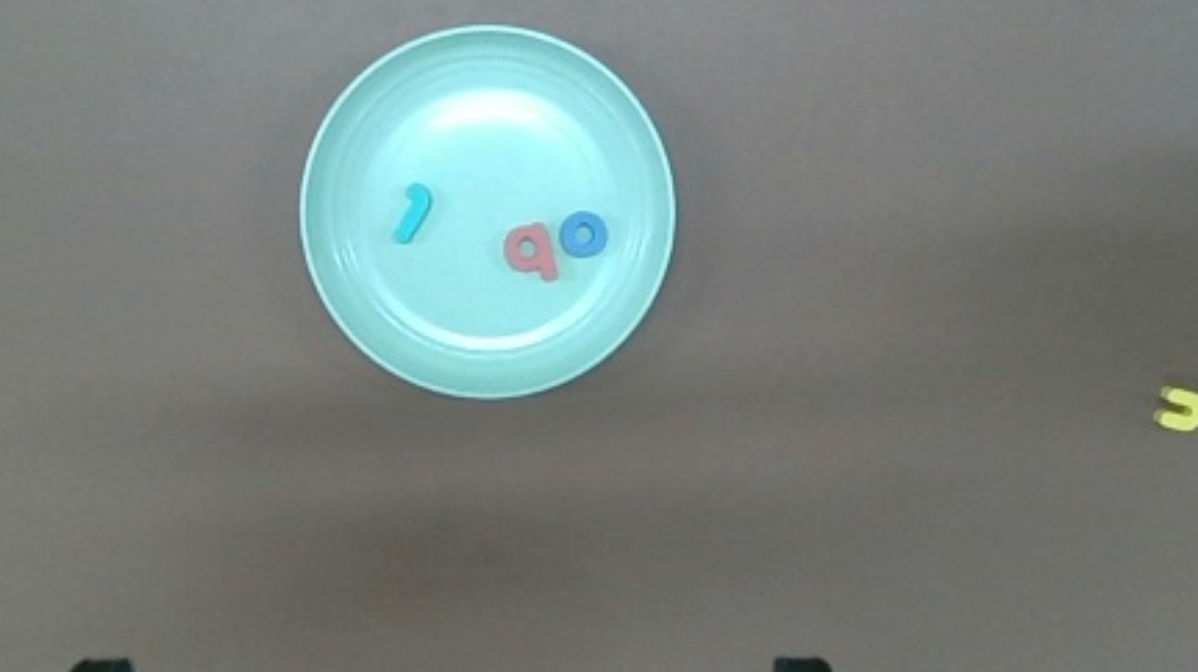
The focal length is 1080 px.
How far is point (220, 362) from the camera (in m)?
0.60
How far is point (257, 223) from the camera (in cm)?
59.3
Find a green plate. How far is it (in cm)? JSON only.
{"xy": [482, 123], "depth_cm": 58.3}
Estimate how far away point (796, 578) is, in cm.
62.7
